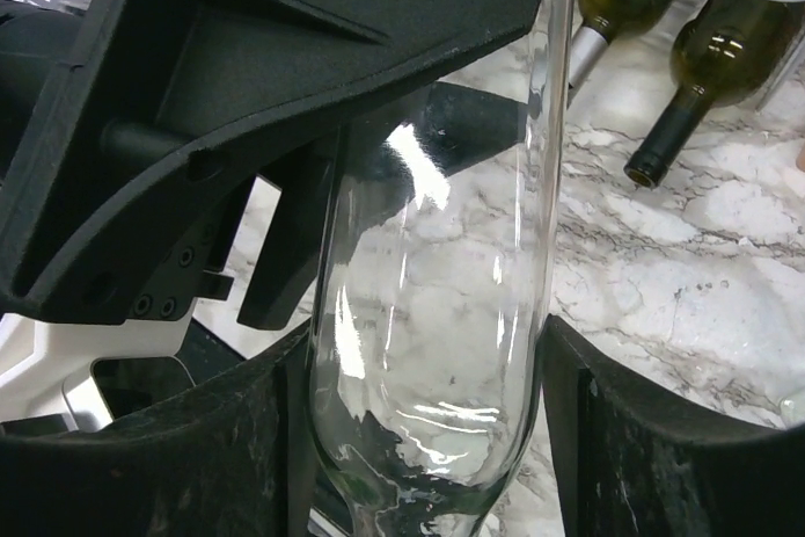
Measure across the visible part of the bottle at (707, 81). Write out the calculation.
Real size ~ 6.0 cm
Opposite edges: (671, 56), (737, 102)
Apparent size = sqrt((737 - 671)**2 + (102 - 56)**2) = 80 px
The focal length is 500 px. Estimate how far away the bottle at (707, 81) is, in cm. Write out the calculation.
Distance = focal length * real size / apparent size = 500 * 6.0 / 80 = 37.5 cm
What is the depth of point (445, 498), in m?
0.115
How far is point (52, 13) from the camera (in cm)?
14.1
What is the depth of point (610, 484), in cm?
8.0
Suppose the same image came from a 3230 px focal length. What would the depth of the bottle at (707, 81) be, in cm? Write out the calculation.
Distance = focal length * real size / apparent size = 3230 * 6.0 / 80 = 242.2 cm
